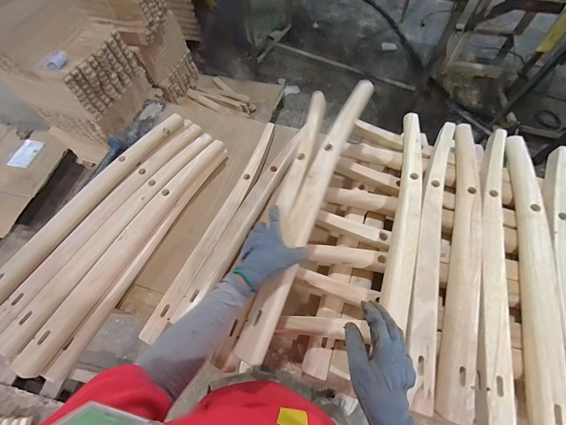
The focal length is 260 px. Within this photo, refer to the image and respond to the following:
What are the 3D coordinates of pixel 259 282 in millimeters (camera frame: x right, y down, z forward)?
(-37, 108, 395)

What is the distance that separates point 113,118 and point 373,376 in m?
1.61

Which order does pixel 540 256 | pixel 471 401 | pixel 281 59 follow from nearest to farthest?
pixel 471 401
pixel 540 256
pixel 281 59

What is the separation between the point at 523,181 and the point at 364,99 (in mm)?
378

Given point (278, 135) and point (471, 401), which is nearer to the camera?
point (471, 401)

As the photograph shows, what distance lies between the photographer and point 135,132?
2.631 feet

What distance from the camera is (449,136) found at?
0.61 metres

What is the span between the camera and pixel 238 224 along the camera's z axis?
59.9cm

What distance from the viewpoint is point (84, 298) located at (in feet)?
1.66

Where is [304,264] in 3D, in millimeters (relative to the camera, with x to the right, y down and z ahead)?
(48, 117, 578)

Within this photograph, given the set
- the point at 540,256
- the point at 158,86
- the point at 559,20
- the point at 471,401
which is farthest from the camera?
the point at 158,86

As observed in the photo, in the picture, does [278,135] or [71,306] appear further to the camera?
[278,135]

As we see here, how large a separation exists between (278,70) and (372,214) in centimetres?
202.9

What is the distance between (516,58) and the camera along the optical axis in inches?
80.70

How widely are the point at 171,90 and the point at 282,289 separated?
1.76 m

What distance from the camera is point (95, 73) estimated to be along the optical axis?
3.808ft

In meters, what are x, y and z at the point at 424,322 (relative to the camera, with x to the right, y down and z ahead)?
(0.235, 0.184, 0.427)

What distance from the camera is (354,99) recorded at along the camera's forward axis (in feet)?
1.88

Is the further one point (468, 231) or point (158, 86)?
point (158, 86)

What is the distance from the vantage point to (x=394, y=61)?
213.5cm

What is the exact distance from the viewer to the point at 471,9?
1.78 meters

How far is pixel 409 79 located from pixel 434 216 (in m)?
1.91

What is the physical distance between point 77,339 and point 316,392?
1030 millimetres
